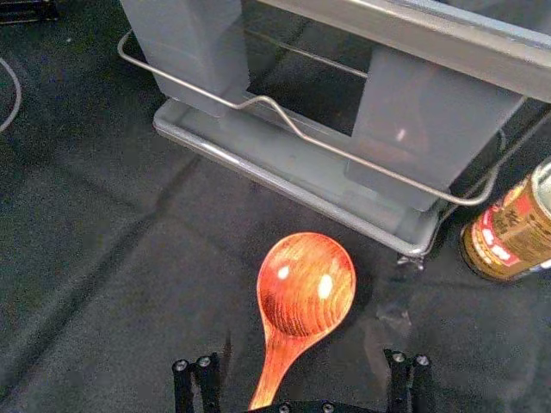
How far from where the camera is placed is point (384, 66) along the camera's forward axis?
0.140m

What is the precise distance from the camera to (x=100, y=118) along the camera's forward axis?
0.299 metres

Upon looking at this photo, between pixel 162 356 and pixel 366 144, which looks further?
pixel 162 356

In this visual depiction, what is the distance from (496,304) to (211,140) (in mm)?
237

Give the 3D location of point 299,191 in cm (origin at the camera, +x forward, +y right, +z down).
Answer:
(24.4, 1.7, -1.1)

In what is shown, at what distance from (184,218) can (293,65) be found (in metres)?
0.183

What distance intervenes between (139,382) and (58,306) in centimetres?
8.0

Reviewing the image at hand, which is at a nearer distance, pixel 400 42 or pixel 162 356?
pixel 400 42

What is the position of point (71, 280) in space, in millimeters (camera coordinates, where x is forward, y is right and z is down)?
(242, -147, 52)

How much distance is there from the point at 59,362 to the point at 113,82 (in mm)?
241

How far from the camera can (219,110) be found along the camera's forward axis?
0.231 meters

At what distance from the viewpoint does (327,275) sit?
0.214 meters

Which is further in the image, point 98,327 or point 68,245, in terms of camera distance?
point 68,245

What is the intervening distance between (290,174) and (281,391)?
149 millimetres

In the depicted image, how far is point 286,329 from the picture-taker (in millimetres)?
208

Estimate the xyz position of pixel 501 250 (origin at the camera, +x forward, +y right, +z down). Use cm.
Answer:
(19.7, 13.3, 2.6)

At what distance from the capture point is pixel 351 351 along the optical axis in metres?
0.217

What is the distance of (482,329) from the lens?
21.9 centimetres

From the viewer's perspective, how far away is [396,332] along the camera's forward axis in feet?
0.723

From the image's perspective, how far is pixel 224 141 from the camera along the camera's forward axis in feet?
0.897

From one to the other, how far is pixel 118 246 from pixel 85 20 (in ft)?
0.875

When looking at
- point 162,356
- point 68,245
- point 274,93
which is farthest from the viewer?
point 274,93

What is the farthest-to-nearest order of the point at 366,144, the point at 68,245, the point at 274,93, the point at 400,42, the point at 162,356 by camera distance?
the point at 274,93 → the point at 68,245 → the point at 162,356 → the point at 366,144 → the point at 400,42
